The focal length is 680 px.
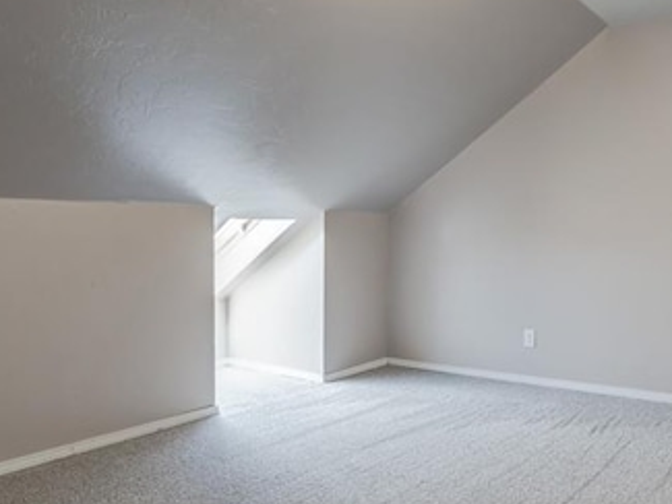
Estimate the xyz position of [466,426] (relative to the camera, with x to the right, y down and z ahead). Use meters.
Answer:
(0.67, 0.88, 3.41)

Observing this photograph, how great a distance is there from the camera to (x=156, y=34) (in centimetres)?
248

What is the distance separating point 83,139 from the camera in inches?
113

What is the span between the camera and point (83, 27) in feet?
7.63

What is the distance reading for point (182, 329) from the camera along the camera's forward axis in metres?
3.73

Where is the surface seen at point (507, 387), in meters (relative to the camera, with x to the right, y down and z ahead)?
(1.10, 0.86, 4.23)

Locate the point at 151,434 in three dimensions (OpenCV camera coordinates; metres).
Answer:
(-0.88, 0.90, 3.51)

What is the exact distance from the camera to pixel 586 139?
158 inches

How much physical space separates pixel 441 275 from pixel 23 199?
268 cm

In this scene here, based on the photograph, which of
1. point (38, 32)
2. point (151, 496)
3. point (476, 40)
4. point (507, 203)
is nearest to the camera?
point (38, 32)

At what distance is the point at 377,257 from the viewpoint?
16.2ft

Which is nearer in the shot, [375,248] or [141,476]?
[141,476]

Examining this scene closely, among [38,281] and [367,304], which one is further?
[367,304]

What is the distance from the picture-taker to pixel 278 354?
487 centimetres

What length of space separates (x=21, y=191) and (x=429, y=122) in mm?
2160

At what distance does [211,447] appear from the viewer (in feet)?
10.7

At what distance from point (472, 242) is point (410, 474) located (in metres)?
2.11

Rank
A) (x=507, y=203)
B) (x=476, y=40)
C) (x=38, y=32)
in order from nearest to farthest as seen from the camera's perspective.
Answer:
(x=38, y=32)
(x=476, y=40)
(x=507, y=203)

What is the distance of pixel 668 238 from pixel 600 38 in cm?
127

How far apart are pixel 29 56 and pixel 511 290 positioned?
121 inches

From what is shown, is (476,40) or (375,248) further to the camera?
(375,248)

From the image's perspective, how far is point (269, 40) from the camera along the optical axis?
9.07ft

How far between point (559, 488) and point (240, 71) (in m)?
2.09
